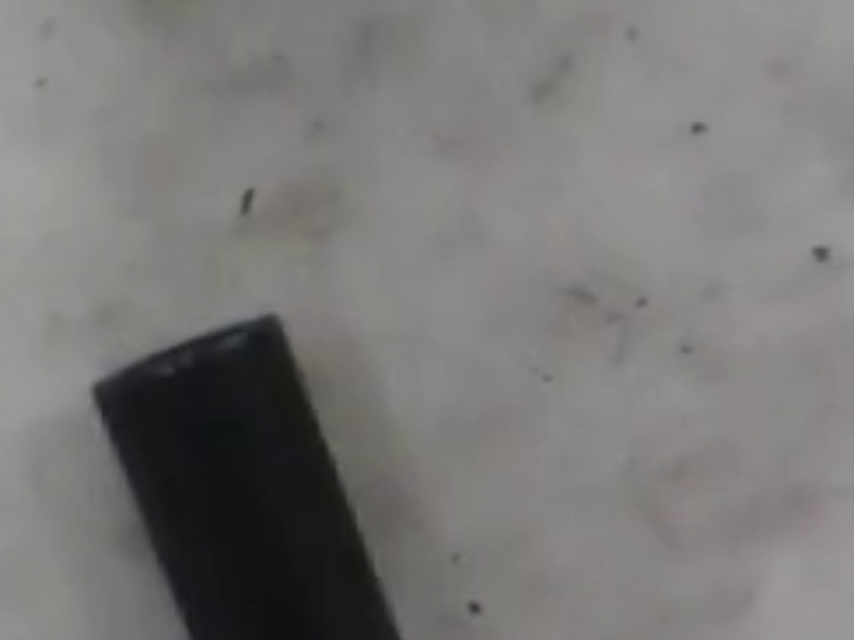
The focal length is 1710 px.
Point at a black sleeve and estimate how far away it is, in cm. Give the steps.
Pixel: (246, 519)
Edges: (162, 566), (345, 495)
Apparent size = sqrt((345 - 162)^2 + (566 - 495)^2) = 196 px
Physical size ≈ 1.7 cm
Distance from the camera = focal length * physical size / apparent size = 1710 * 1.7 / 196 = 14.8 cm
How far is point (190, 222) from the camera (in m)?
0.15
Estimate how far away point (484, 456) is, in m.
0.16
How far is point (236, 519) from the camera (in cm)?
14.6
